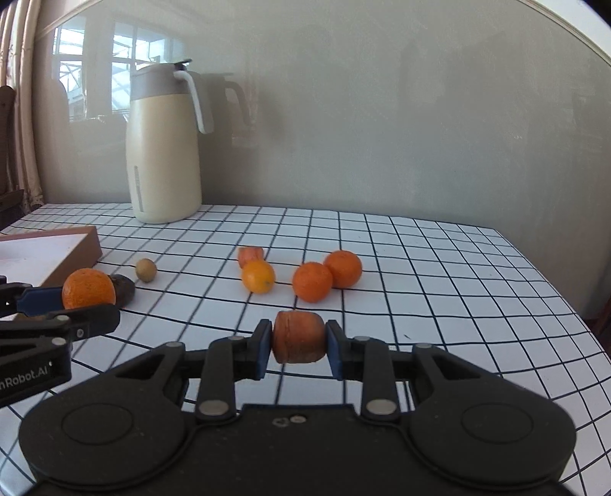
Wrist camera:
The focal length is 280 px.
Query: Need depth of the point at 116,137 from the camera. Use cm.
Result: 52.1 cm
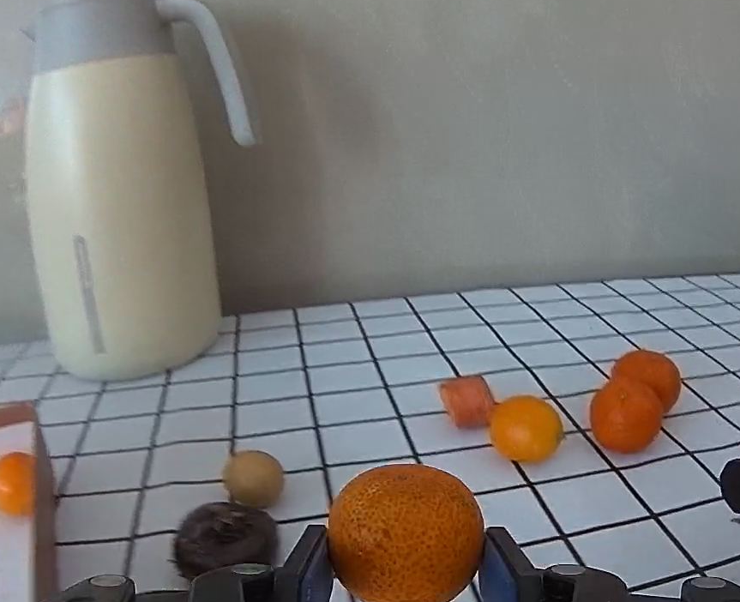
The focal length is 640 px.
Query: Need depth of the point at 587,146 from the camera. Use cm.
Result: 58.0 cm
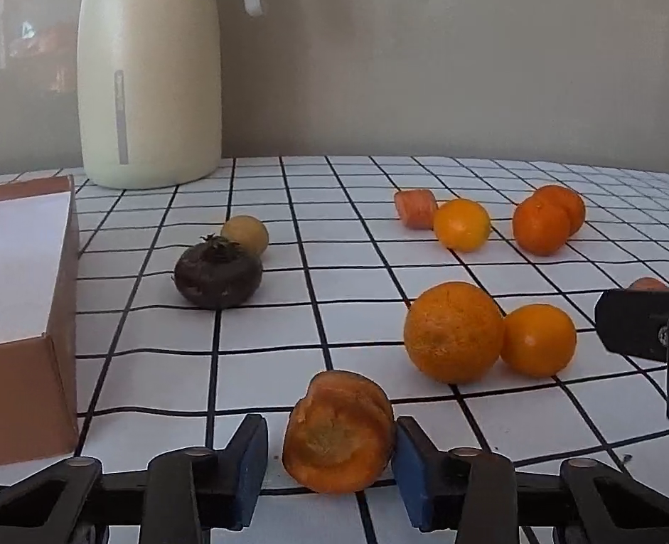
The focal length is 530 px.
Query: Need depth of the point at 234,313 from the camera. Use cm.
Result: 25.7 cm
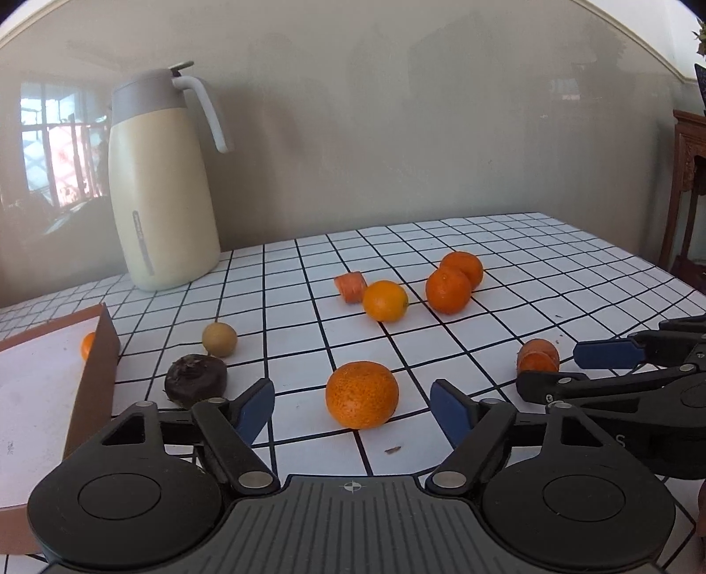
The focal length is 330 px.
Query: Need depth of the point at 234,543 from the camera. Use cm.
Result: 4.2 cm
